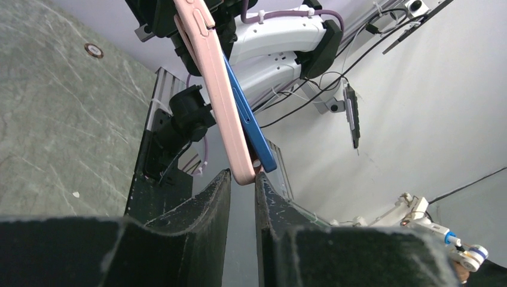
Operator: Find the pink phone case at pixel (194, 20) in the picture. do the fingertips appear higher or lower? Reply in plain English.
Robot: The fingertips are lower in the picture.
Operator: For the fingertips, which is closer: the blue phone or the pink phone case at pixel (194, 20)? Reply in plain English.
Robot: It's the blue phone.
